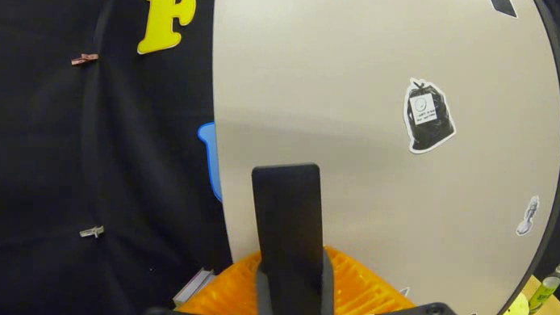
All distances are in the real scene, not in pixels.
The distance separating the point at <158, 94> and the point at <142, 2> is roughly 49.0 cm.
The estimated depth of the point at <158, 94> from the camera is 81.8 cm.
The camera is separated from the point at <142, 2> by 78.7 cm.
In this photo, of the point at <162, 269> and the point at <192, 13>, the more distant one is the point at <162, 269>.
